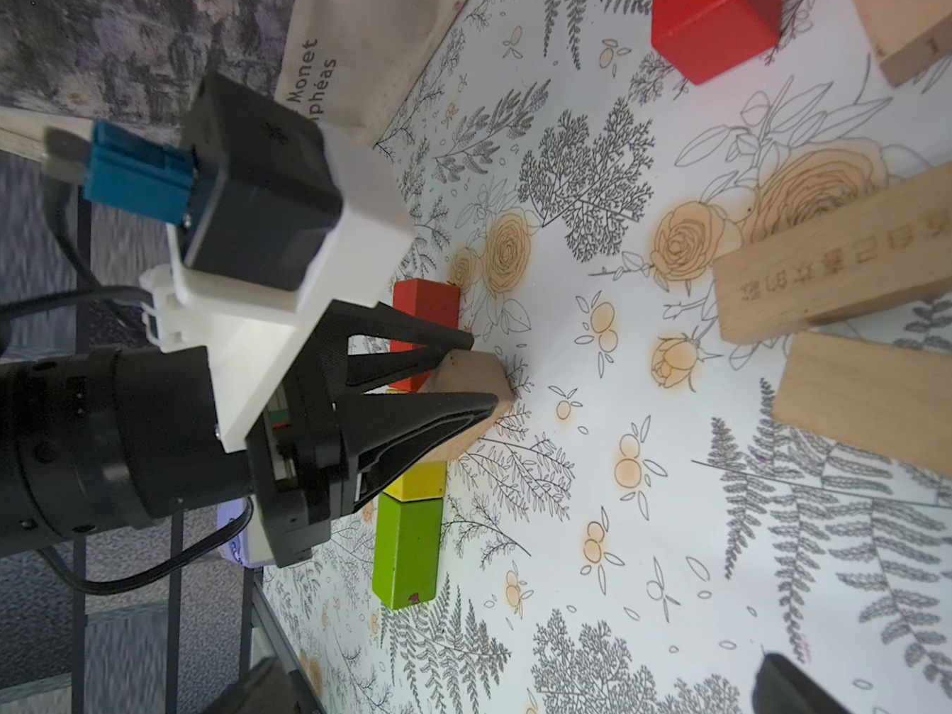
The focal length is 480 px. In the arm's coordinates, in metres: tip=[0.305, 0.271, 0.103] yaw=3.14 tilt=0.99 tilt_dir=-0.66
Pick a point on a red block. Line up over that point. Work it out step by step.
Red block: at (714, 20)
Spot straight below the gripper: (741, 591)
Error right in the picture ~ 0.011 m (measured in the arm's xy plane; from this camera angle, the point appears left of the landing spot)
Error up in the picture ~ 0.160 m
Picture right, in the arm's axes = (cos(yaw), sin(yaw)) = (cos(3.14), sin(3.14)) = (-1.000, 0.002)
Picture up, in the arm's axes = (-sin(yaw), cos(yaw)) = (-0.002, -1.000)
Move = error right * picture right + error up * picture up = 0.011 * (-1.000, 0.002) + 0.160 * (-0.002, -1.000) = (-0.011, -0.160) m
Goal = tip + move = (0.305, 0.271) + (-0.011, -0.160) = (0.294, 0.111) m
Length of the move = sqrt((-0.011)**2 + (-0.160)**2) = 0.160 m
Lined up before the move (within 0.02 m)? 0.160 >= 0.02, so no
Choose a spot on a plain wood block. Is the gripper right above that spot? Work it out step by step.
Plain wood block: at (922, 18)
Spot straight below the gripper: (741, 591)
Error right in the picture ~ 0.055 m
Error up in the picture ~ 0.136 m
Picture right, in the arm's axes = (cos(yaw), sin(yaw)) = (cos(3.14), sin(3.14)) = (-1.000, 0.002)
Picture up, in the arm's axes = (-sin(yaw), cos(yaw)) = (-0.002, -1.000)
Move = error right * picture right + error up * picture up = 0.055 * (-1.000, 0.002) + 0.136 * (-0.002, -1.000) = (-0.055, -0.136) m
Goal = tip + move = (0.305, 0.271) + (-0.055, -0.136) = (0.250, 0.135) m
Length of the move = sqrt((-0.055)**2 + (-0.136)**2) = 0.147 m
Lined up (within 0.02 m)? 0.147 >= 0.02, so no
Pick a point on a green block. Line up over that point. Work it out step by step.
Green block: at (407, 520)
Spot straight below the gripper: (741, 591)
Error right in the picture ~ -0.185 m
Error up in the picture ~ 0.002 m
Picture right, in the arm's axes = (cos(yaw), sin(yaw)) = (cos(3.14), sin(3.14)) = (-1.000, 0.002)
Picture up, in the arm's axes = (-sin(yaw), cos(yaw)) = (-0.002, -1.000)
Move = error right * picture right + error up * picture up = -0.185 * (-1.000, 0.002) + 0.002 * (-0.002, -1.000) = (0.185, -0.002) m
Goal = tip + move = (0.305, 0.271) + (0.185, -0.002) = (0.490, 0.269) m
Length of the move = sqrt(0.185**2 + (-0.002)**2) = 0.185 m
Lined up before the move (within 0.02 m)? 0.185 >= 0.02, so no
